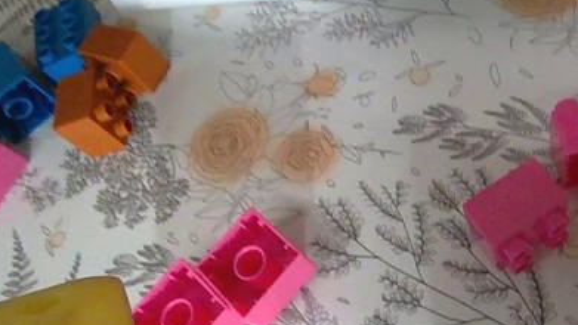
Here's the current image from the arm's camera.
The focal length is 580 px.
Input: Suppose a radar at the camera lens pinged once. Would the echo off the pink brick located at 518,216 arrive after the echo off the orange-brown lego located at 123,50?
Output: no
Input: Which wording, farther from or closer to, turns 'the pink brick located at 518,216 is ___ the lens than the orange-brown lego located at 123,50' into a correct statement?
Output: closer to
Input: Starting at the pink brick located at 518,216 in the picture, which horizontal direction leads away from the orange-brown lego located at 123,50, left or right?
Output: right
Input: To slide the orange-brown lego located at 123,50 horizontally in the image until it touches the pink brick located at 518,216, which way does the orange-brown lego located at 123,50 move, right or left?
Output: right
